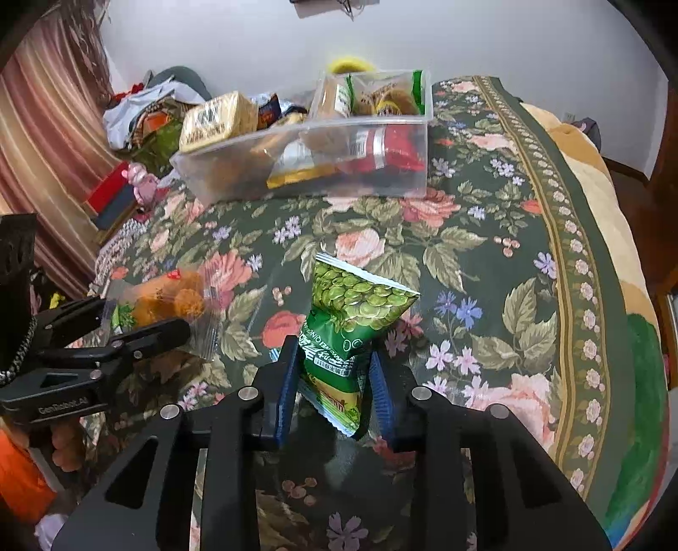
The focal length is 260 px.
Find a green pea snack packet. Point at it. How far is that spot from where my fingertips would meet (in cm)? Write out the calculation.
Where the fingertips would meet: at (333, 353), depth ~ 12.9 cm
Green pea snack packet: at (354, 307), depth ~ 10.2 cm
Forward = object depth - fingertip depth = 10.2 - 12.9 = -2.7 cm
Right of the fingertips ~ 0.8 cm
Down from the fingertips ~ -2.6 cm
Straight-line distance = sqrt(forward**2 + right**2 + down**2) = sqrt((-2.7)**2 + 0.8**2 + (-2.6)**2) = 3.8 cm
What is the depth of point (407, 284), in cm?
14.0
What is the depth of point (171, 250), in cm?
25.3
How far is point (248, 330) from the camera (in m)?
0.15
